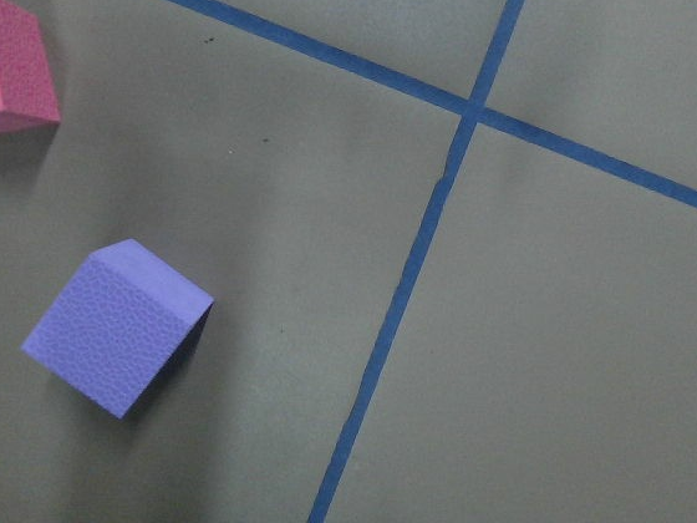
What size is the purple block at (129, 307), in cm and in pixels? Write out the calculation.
Real size ≈ 7.9 cm
Edge pixels: (72, 384), (164, 261)
Size in the image = √((164 − 72)² + (384 − 261)²) = 154 px
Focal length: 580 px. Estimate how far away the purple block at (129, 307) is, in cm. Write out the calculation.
Depth = focal length × real size / size in the image = 580 × 7.9 / 154 = 29.8 cm
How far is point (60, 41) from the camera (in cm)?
32.4
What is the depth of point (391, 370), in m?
0.353
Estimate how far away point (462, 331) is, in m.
0.353
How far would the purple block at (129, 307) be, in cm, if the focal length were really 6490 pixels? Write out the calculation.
Depth = focal length × real size / size in the image = 6490 × 7.9 / 154 = 332.9 cm
